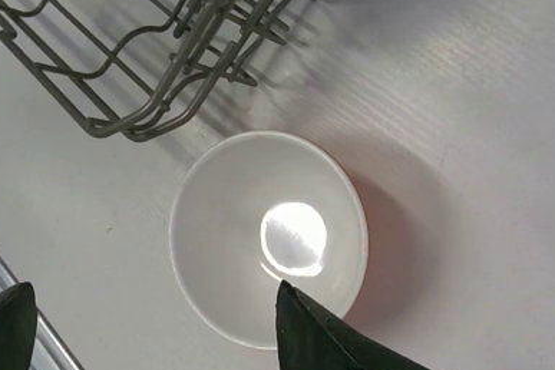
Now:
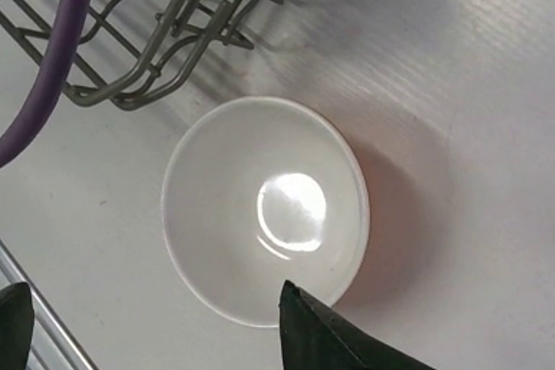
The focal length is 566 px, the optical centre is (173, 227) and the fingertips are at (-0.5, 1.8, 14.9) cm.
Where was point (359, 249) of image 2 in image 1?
[358, 276]
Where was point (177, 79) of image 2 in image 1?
[186, 113]
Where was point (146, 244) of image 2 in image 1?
[151, 269]
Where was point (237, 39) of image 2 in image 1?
[241, 77]
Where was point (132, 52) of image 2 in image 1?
[145, 89]
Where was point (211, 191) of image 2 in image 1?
[217, 219]
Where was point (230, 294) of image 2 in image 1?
[234, 317]
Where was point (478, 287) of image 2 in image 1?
[469, 312]
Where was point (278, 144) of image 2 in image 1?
[281, 175]
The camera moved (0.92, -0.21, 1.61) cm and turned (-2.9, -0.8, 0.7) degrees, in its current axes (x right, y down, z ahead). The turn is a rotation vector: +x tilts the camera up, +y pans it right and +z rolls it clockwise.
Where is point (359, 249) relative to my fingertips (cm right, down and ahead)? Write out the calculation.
Same point in image 1: (358, 276)
Lens distortion: small
With the camera's turn undone = (358, 276) rotated by (2.9, 0.8, -0.7) degrees = (367, 245)
Disparity in x = 367 - 359 = 8 px, too small to triangulate
Depth by eye: about 25.6 cm
Right of the camera = (x - centre x) * depth / focal length = (359 - 173) * 25.6 / 566 = 8.4 cm
Down from the camera = (y - centre y) * depth / focal length = (249 - 227) * 25.6 / 566 = 1.0 cm
Offset = (right, down, depth) - fingertips = (8.4, 1.0, 25.6) - (-0.5, 1.8, 14.9) = (8.9, -0.8, 10.7) cm
Would the fingertips close on that exact spot? no
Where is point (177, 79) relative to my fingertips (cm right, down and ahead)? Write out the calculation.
Same point in image 1: (186, 113)
Lens distortion: small
With the camera's turn undone = (186, 113) rotated by (2.9, 0.8, -0.7) degrees = (193, 83)
Disparity in x = 193 - 177 = 16 px
Pixels from centre = 193 - 173 = 20 px
Depth = (focal length * move right - pixels from centre * move ahead) / disparity = (566 * 0.92 - 20 * 1.61) / 16 = (520.72 - 32.2) / 16 = 488.52 / 16 = 30.5 cm
Right of the camera = (x - centre x) * depth / focal length = (177 - 173) * 30.5 / 566 = 0.2 cm
Down from the camera = (y - centre y) * depth / focal length = (79 - 227) * 30.5 / 566 = -8.0 cm
Offset = (right, down, depth) - fingertips = (0.2, -8.0, 30.5) - (-0.5, 1.8, 14.9) = (0.7, -9.8, 15.6) cm
Would the fingertips close on that exact spot? no
